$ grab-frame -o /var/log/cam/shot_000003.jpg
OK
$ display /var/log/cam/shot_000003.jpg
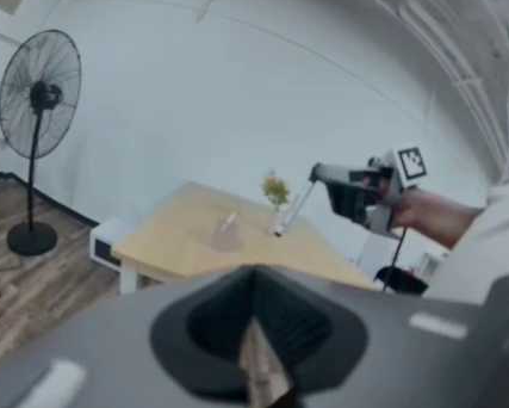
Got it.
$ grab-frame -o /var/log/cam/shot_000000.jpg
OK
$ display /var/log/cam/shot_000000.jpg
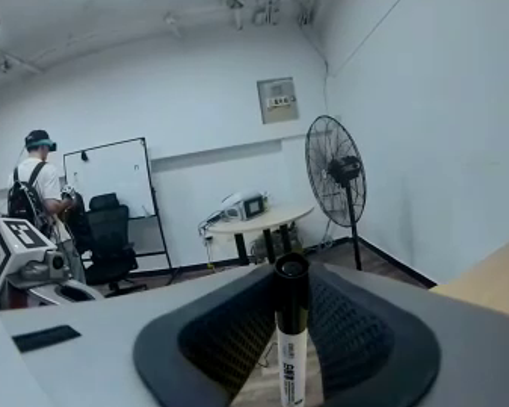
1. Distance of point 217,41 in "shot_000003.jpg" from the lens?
Approx. 1.049 meters
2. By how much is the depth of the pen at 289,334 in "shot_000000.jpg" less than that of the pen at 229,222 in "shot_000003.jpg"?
0.502 meters
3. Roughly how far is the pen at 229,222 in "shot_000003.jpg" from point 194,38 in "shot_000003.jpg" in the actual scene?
Approx. 1.461 meters
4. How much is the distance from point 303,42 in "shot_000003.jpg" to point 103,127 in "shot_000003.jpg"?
Approx. 1.834 meters
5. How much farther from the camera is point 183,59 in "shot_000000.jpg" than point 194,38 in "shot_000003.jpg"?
1.511 meters
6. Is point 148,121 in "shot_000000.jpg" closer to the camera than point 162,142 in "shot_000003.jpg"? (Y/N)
N
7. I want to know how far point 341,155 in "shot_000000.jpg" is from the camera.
Approx. 1.449 meters
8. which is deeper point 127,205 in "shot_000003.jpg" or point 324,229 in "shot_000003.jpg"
Point 324,229 in "shot_000003.jpg"
